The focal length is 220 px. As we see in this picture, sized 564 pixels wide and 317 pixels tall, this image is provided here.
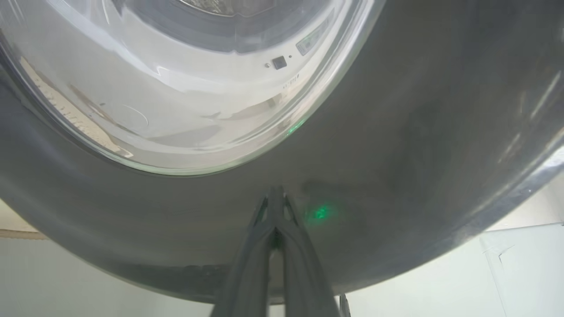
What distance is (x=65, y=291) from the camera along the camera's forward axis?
369 mm

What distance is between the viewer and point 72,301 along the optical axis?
14.54 inches

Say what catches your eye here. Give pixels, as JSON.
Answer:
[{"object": "glass window", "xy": [176, 88]}]

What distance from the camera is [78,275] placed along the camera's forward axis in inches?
15.79
